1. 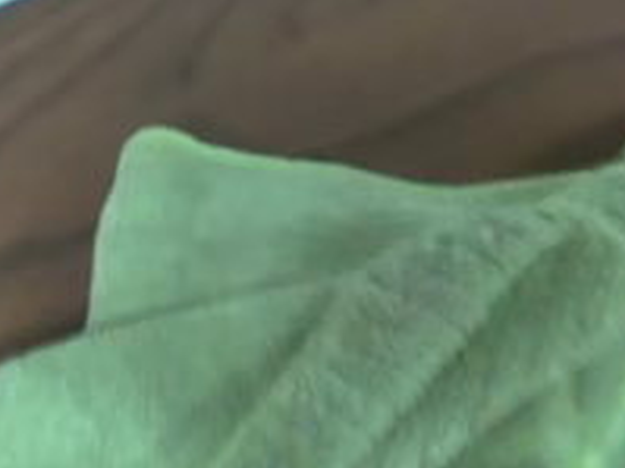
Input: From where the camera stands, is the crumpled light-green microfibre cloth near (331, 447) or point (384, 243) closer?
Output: The crumpled light-green microfibre cloth near (331, 447).
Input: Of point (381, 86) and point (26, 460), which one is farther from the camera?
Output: Point (381, 86).
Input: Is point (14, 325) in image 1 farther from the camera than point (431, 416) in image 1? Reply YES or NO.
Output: YES.
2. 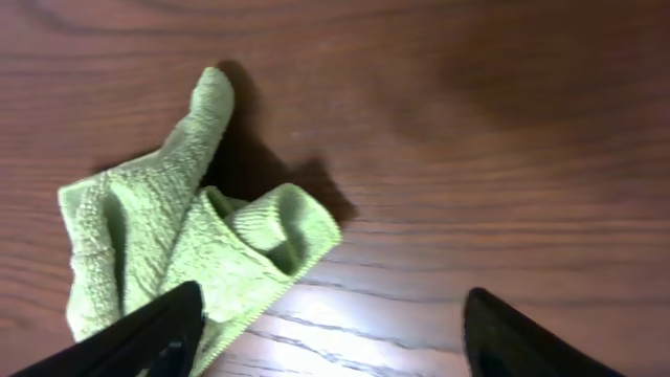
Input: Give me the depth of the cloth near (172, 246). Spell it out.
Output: Seventeen centimetres.
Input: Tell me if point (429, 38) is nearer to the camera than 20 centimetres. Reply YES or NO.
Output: YES.
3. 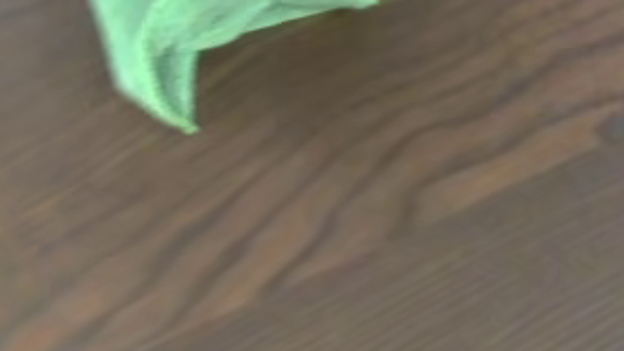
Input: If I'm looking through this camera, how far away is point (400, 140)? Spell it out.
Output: Thirty-six centimetres.
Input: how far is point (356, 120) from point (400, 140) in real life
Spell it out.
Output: Two centimetres.
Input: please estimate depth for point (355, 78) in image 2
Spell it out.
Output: Eighteen centimetres.
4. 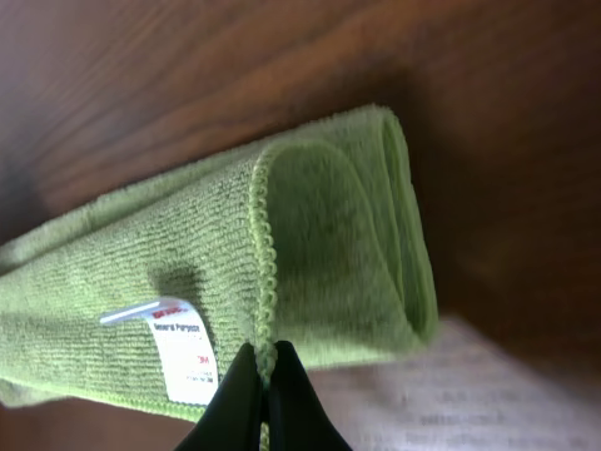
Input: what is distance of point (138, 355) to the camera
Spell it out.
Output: Fifteen centimetres.
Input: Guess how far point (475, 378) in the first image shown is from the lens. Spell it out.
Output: Twenty-two centimetres.
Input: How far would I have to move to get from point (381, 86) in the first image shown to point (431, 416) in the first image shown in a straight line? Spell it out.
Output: Twelve centimetres.
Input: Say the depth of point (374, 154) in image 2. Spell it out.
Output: Eighteen centimetres.
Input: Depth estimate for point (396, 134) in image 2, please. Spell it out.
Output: Seventeen centimetres.
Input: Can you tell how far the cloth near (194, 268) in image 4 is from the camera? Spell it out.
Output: Thirteen centimetres.
